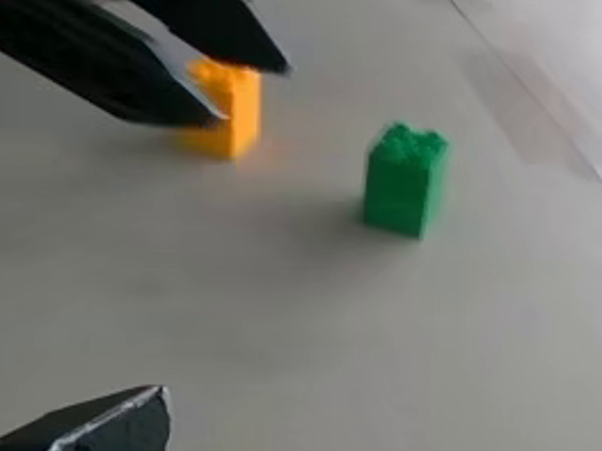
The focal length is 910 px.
Q1. how far between the green cube at x=406, y=161 and the yellow cube at x=232, y=88
Give it in inches.
A1. 4.0 inches

Q2. Depth to the green cube at x=406, y=161, please. Give it in inches.
A2. 15.3 inches

Q3. How wide does the hand have to open to take the green cube at x=406, y=161, in inches?
A3. 1.3 inches

